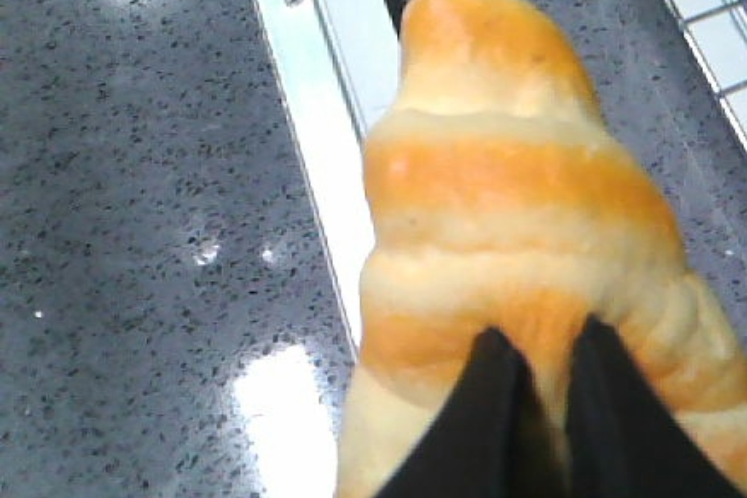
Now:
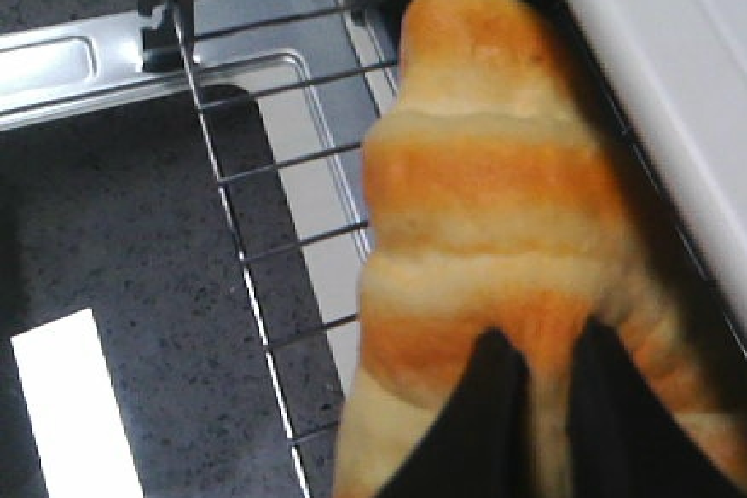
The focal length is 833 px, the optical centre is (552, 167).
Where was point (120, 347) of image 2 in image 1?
hidden
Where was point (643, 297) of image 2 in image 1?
moved
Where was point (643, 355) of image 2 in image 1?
moved
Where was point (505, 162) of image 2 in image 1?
moved
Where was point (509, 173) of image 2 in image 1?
moved
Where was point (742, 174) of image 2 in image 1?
out of view
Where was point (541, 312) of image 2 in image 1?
moved
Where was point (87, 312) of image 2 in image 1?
hidden
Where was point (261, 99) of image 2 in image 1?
out of view
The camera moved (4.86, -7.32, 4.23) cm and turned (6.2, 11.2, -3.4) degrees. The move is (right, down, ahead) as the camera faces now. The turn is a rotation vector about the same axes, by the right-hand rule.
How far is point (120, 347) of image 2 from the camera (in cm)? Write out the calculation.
Match in image 1: hidden, so can't triangulate
Depth by eye ~ 25.7 cm
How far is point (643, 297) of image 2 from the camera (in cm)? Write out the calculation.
Match in image 1: it moved, so can't triangulate
Depth by eye ~ 11.7 cm
